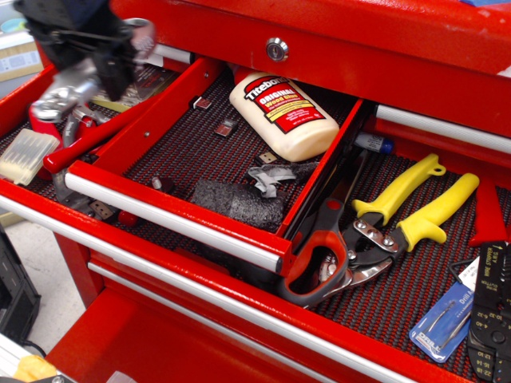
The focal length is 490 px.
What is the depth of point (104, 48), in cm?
33.7
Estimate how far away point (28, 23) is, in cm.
36.2
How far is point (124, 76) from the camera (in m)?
0.377
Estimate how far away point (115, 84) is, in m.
0.359
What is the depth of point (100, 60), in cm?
33.6
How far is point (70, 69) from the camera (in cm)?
37.9
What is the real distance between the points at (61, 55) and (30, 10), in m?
0.036
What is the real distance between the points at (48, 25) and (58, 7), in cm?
2.9
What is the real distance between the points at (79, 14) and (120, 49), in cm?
3.4
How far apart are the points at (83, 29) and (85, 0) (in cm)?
1.9
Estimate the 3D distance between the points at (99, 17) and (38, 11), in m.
0.046
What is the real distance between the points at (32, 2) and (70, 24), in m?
0.050
